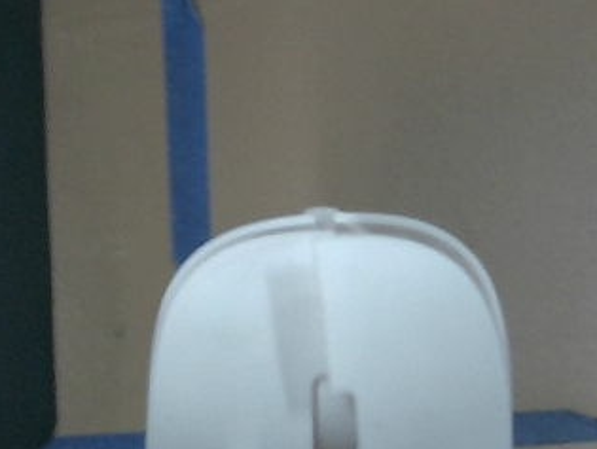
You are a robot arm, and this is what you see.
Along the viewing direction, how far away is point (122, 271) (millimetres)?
219 mm
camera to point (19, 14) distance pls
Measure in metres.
0.203 m
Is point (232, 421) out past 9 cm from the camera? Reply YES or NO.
YES
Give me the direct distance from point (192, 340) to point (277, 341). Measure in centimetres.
1.3 cm
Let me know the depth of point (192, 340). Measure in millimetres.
133 mm
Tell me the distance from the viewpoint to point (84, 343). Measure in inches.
8.7 in
